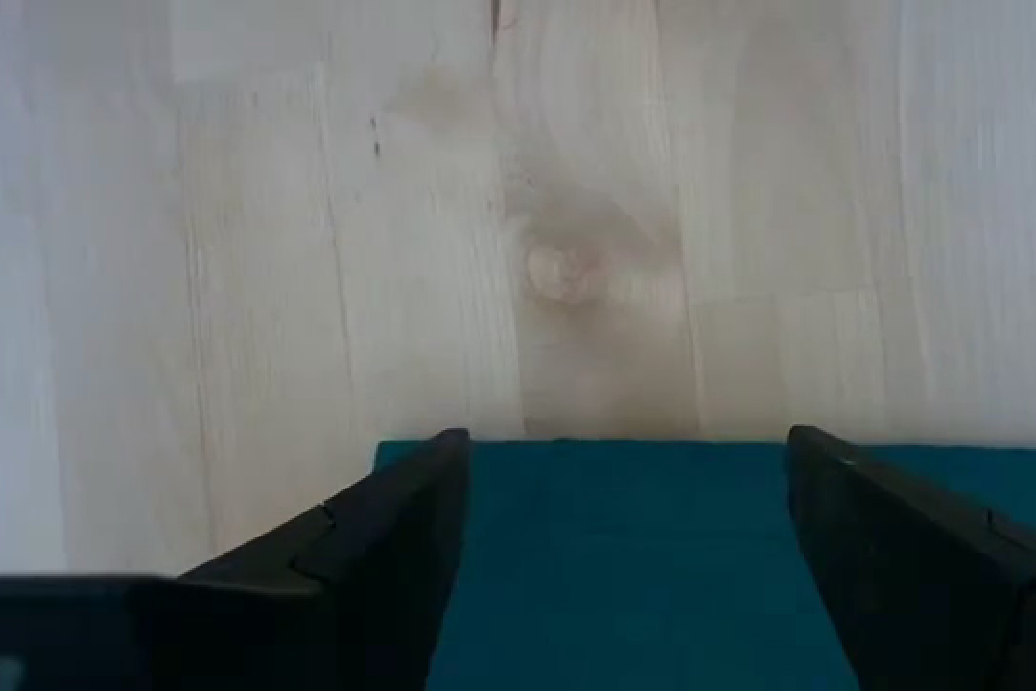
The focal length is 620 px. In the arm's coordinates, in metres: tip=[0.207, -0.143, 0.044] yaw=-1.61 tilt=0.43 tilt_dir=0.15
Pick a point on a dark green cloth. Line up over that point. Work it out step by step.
Dark green cloth: at (607, 565)
Going straight down, the gripper lands at: (613, 440)
Gap right in the image ~ -0.002 m
Gap up in the image ~ -0.029 m
Image right, in the arm's axes = (cos(yaw), sin(yaw)) = (cos(-1.61), sin(-1.61)) = (-0.039, -0.999)
Image up, in the arm's axes = (-sin(yaw), cos(yaw)) = (0.999, -0.039)
Move = gap right * image right + gap up * image up = -0.002 * (-0.039, -0.999) + (-0.029) * (0.999, -0.039) = (-0.029, 0.003) m
Target = tip + move = (0.207, -0.143) + (-0.029, 0.003) = (0.178, -0.140) m
Length of the move = sqrt((-0.029)**2 + 0.003**2) = 0.029 m
Lined up to begin with (within 0.02 m)? 0.029 >= 0.02, so no
